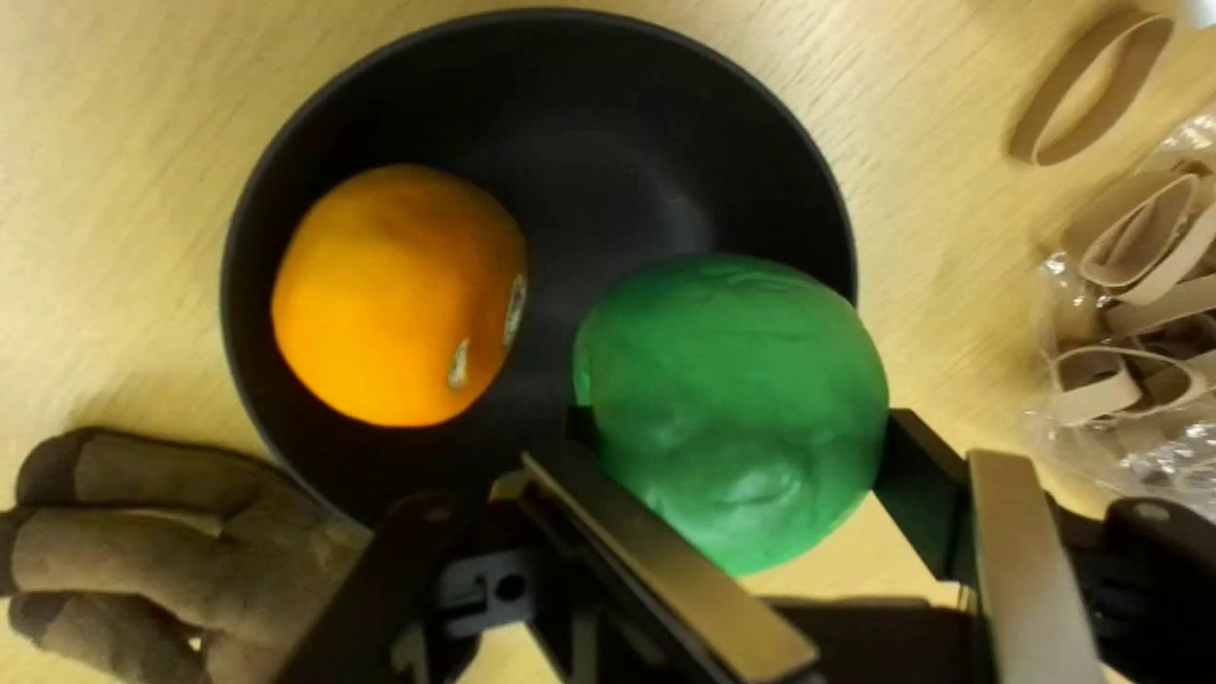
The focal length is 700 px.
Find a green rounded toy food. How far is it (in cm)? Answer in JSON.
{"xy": [731, 362], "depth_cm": 14.5}
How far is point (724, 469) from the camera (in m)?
0.139
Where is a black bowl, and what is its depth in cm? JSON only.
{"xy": [609, 161], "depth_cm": 22.9}
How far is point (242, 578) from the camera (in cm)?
24.8
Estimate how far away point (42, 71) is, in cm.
20.0
